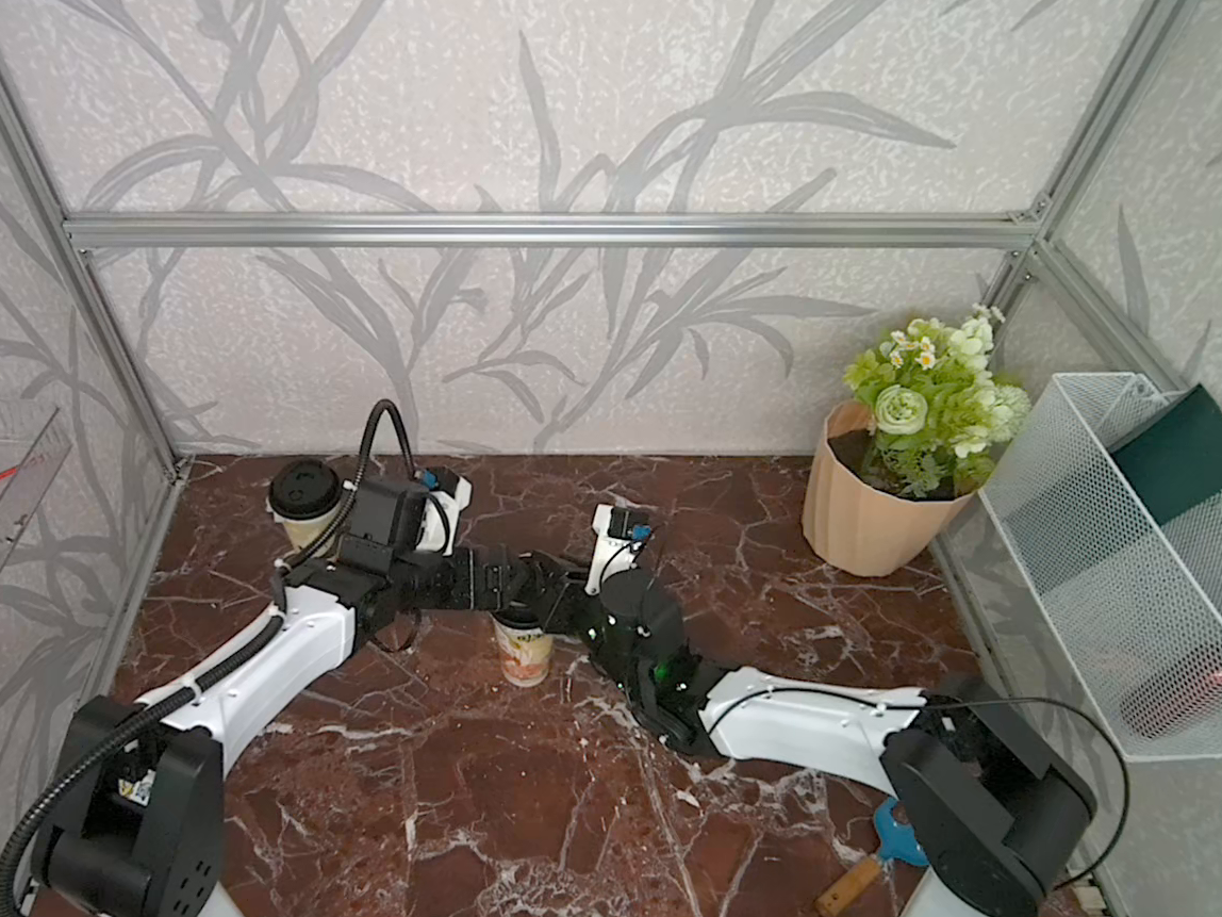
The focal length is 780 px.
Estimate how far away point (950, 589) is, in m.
1.11
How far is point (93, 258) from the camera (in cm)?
99.0
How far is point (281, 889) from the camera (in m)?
0.83
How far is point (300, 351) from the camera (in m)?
1.12
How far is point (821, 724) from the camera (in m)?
0.55
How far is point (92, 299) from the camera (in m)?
1.01
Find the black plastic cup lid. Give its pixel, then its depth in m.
(297, 489), 0.940 m
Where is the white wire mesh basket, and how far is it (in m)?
(1176, 592), 0.645 m
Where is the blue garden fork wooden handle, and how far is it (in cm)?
(844, 889), 81.5 cm
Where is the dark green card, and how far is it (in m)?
(1192, 453), 0.733 m
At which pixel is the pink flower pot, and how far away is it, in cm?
(865, 526), 99.4 cm
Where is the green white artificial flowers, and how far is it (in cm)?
(935, 398), 88.6 cm
